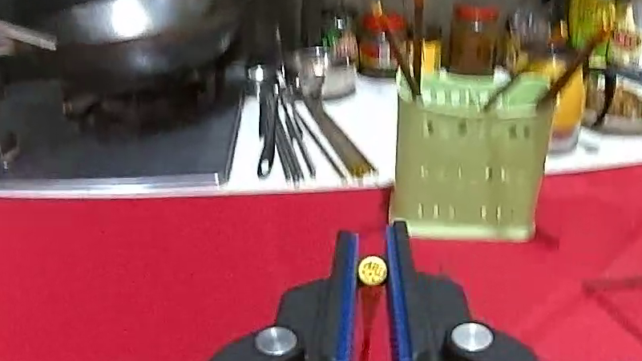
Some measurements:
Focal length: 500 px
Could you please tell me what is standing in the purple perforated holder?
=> The holder is green; it has thin brown sticks.
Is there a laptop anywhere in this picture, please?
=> No, there is no laptop in view.
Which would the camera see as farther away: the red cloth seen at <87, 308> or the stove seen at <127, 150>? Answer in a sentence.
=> The stove is further away.
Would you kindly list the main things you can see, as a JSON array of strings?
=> ["wok", "stove", "utensils", "green perforated holder", "brown sticks", "jars", "red cloth", "gripper", "round yellow-ended object between the gripper fingers"]
